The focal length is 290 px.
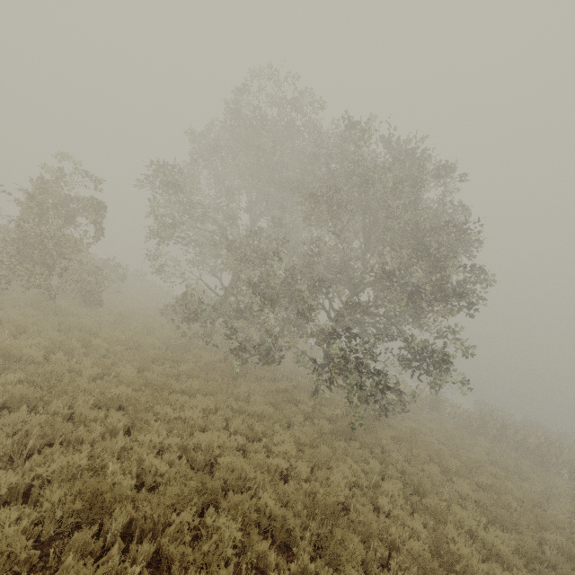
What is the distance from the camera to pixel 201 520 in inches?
196

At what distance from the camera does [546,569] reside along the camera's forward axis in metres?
6.84

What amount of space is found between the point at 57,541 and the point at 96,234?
40.6 ft

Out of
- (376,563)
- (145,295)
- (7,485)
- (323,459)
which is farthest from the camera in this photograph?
(145,295)

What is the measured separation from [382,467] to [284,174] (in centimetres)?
1287

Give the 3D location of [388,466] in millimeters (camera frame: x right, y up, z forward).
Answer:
(3230, -5728, 9188)

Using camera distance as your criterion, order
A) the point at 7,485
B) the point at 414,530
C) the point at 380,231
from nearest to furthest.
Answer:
1. the point at 7,485
2. the point at 414,530
3. the point at 380,231

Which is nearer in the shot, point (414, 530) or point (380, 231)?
point (414, 530)

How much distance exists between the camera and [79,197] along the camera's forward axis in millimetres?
12672

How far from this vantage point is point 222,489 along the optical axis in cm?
593

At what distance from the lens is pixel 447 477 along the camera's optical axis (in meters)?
10.1

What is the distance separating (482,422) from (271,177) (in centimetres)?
2208

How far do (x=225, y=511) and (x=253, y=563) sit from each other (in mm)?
820

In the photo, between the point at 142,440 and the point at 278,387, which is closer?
the point at 142,440

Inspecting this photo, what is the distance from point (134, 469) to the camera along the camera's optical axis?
5086 mm

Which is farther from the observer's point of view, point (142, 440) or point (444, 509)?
point (444, 509)

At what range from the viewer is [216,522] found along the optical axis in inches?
171

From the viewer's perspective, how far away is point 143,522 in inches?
167

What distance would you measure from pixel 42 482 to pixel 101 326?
867 centimetres

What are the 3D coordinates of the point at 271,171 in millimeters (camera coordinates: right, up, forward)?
(-792, 5862, 14484)

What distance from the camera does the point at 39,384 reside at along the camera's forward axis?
688cm

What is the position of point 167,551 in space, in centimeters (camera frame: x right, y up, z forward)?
(-169, -372, 405)

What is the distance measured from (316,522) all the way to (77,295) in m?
17.0
